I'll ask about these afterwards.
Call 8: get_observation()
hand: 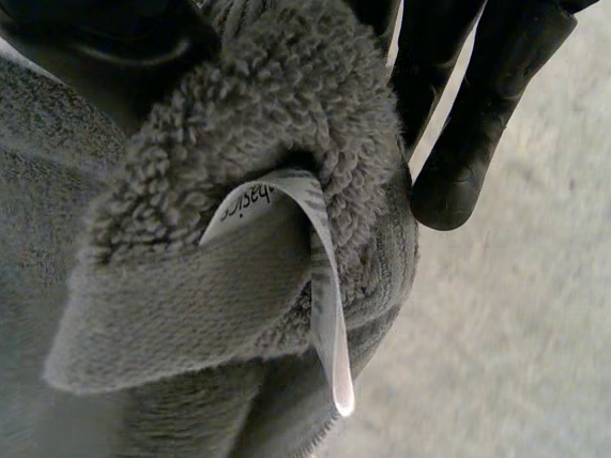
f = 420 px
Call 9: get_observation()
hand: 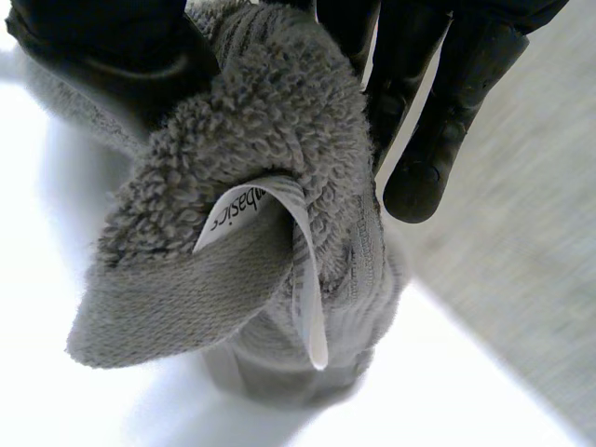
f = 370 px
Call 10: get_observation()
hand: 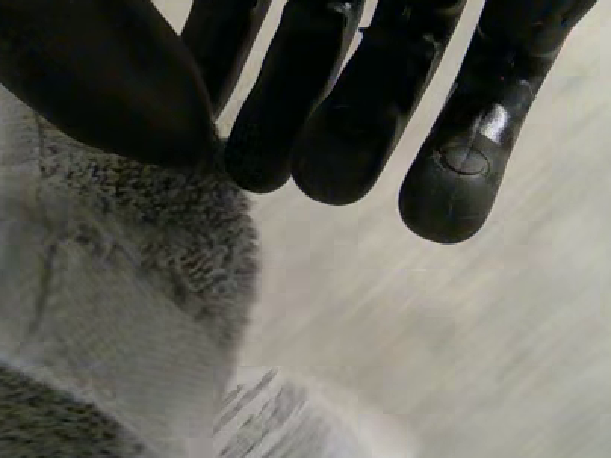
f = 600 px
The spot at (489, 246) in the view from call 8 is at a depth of 64 cm.
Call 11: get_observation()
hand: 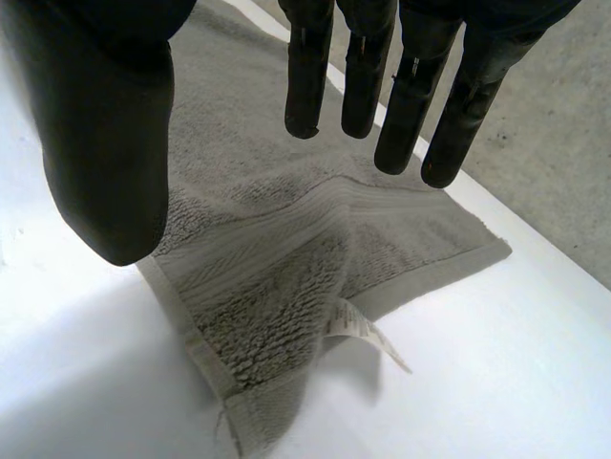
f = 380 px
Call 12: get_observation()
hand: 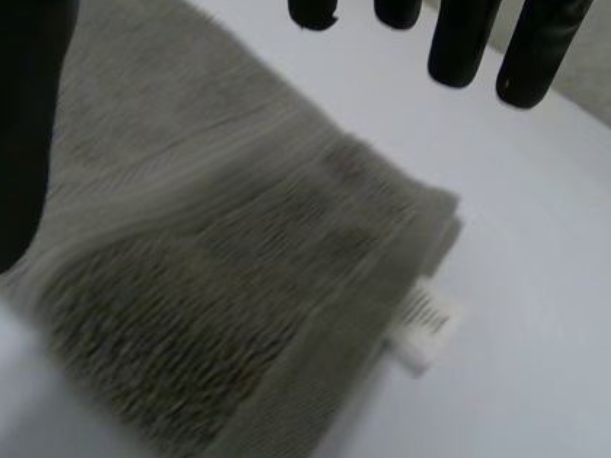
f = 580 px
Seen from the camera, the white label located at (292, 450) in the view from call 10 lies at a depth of 49 cm.
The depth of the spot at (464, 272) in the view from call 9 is 57 cm.
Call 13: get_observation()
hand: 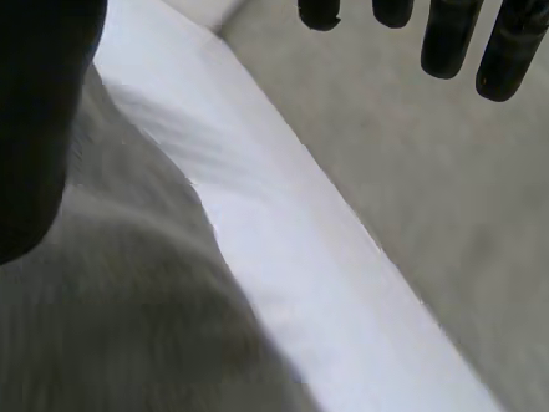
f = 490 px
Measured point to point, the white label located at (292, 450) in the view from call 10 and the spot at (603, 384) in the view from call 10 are 27 cm apart.
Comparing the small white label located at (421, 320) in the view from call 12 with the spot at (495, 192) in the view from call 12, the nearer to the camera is the small white label located at (421, 320) in the view from call 12.
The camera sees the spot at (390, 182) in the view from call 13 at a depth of 67 cm.
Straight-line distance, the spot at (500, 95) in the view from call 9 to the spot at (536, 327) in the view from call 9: 33 cm.
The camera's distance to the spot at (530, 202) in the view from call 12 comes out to 44 cm.
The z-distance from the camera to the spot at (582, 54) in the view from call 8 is 61 cm.
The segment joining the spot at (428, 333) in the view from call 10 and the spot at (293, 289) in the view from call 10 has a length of 12 cm.
